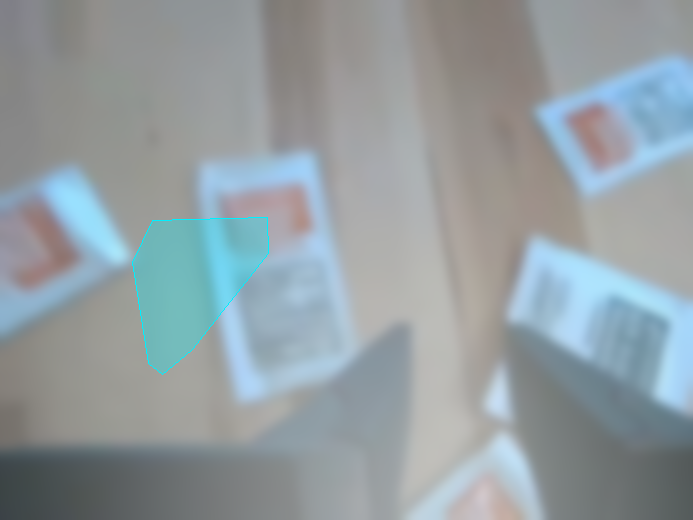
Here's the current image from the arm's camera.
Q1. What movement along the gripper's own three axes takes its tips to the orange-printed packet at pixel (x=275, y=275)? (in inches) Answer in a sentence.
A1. 1.8 inches to the left, 0.4 inches up and 0.6 inches forward to get there.

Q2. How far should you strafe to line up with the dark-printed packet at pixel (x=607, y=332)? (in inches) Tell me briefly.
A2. 1.6 inches to the right or so.

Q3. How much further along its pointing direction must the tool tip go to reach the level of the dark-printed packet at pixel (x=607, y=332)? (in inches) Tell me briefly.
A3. 0.7 inches more.

